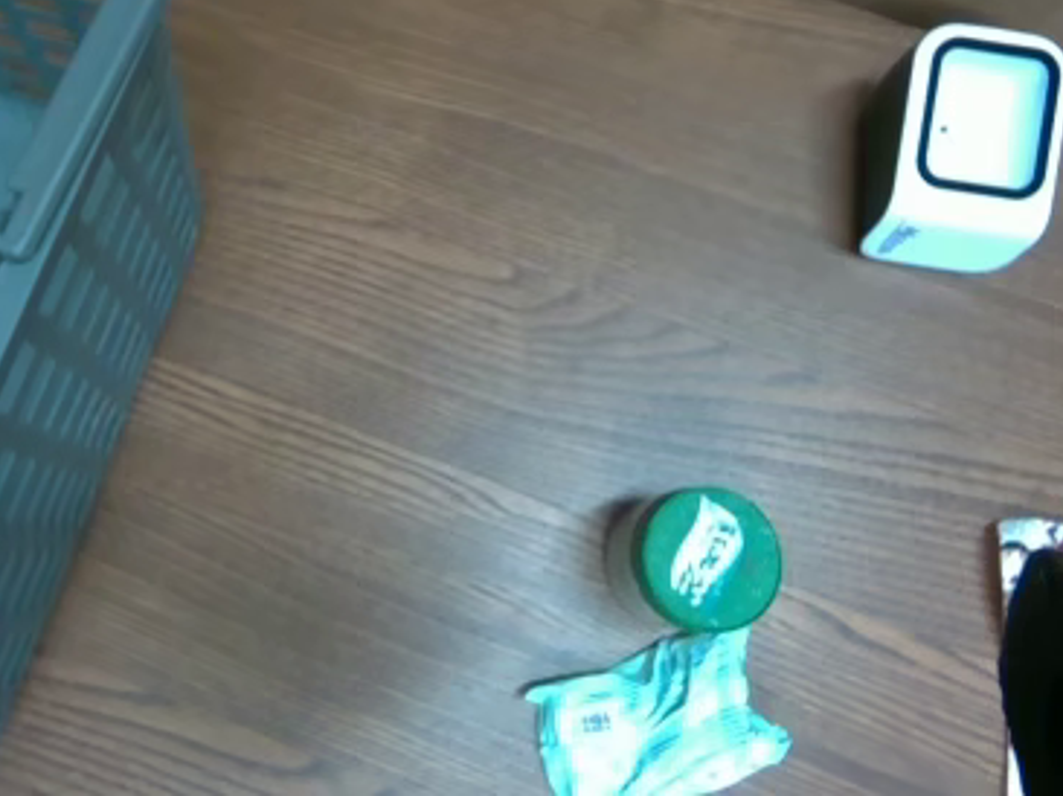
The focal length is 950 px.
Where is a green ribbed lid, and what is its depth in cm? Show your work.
Location: (704, 547)
Edge pixels: (634, 559), (782, 559)
Size in the image = 782 - 634 = 148 px
Physical size ≈ 6.9 cm
Depth = focal length × physical size / size in the image = 950 × 6.9 / 148 = 44.3 cm
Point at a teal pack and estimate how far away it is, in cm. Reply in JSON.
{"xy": [654, 727], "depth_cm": 46.7}
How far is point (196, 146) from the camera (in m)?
0.575
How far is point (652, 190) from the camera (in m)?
0.581
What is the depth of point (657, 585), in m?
0.429
